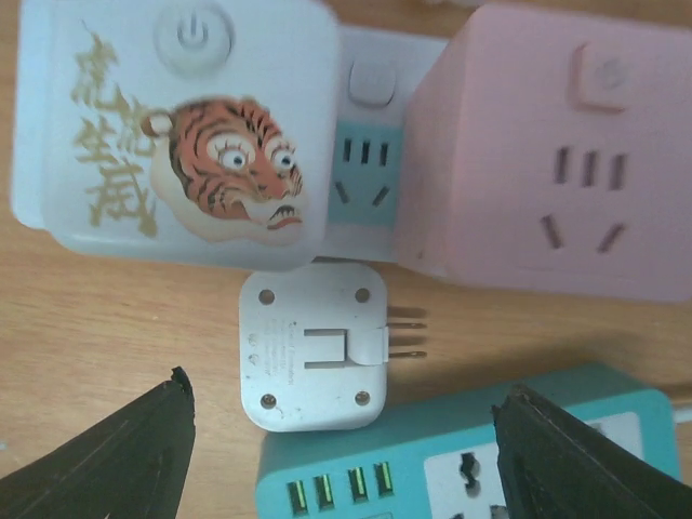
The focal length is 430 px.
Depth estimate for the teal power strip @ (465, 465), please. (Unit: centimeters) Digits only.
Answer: 15.5
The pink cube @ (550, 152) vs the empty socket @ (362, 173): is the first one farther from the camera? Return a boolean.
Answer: False
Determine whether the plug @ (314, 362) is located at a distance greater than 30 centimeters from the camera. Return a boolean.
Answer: False
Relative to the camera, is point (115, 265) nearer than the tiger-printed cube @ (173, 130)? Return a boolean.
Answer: False
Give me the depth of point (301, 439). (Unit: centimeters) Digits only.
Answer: 16.8
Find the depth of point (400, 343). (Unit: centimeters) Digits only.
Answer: 18.0
